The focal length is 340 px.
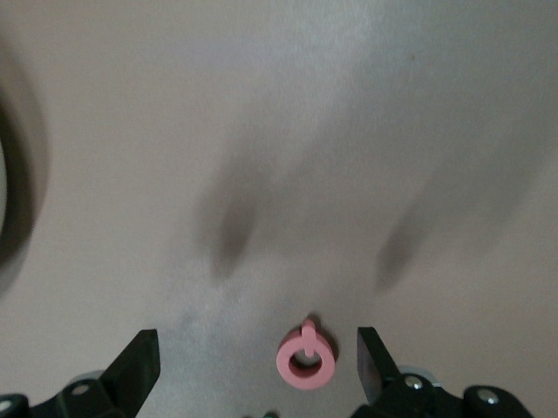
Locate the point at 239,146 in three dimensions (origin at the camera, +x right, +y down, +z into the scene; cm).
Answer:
(-2.2, -3.4, 17.9)

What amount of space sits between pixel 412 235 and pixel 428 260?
0.054ft

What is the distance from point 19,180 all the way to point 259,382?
0.602ft

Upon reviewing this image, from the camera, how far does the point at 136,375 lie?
0.412 feet

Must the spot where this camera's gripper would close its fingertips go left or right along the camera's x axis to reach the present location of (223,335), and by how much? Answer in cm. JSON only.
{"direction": "left", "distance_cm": 2.3}

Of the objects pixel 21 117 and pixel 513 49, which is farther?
pixel 21 117

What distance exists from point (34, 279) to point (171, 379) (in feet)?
0.338

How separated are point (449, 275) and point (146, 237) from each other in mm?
169

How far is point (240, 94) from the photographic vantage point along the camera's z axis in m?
0.175

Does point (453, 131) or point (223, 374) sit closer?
point (453, 131)

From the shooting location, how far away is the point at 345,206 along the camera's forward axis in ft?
0.589

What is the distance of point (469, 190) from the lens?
17.2cm

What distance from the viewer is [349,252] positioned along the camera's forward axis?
184mm

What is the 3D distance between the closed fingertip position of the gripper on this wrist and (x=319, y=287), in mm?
44

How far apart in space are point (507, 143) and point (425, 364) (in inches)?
5.02

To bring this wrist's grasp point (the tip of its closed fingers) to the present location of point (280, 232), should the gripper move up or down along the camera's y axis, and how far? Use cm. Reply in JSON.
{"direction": "up", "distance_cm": 4.8}

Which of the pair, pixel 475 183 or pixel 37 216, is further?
pixel 37 216

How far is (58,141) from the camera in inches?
7.38

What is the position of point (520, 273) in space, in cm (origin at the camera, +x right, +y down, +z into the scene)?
(12.7, 3.3, 17.7)

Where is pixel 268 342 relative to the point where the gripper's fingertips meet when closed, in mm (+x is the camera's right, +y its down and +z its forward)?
(3, 18, 33)

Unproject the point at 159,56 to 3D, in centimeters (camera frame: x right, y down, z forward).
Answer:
(-6.4, -8.1, 17.5)

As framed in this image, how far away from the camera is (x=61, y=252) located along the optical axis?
19.8cm

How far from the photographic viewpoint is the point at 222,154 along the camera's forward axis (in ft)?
0.592

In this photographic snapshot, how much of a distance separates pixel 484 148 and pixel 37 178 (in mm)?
243

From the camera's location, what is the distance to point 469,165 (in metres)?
0.170
